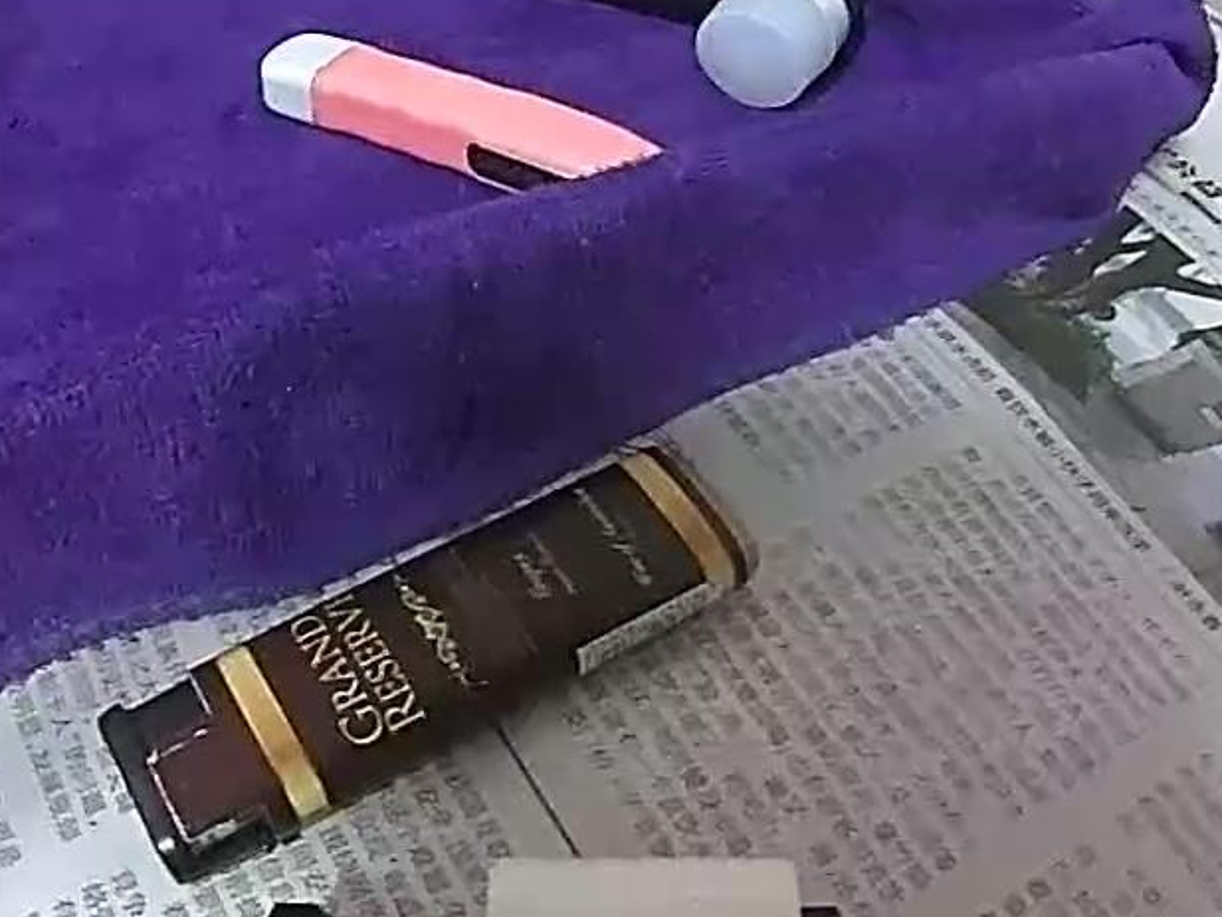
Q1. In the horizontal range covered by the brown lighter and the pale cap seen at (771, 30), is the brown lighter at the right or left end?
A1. left

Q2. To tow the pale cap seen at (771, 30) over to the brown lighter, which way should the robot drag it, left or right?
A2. left

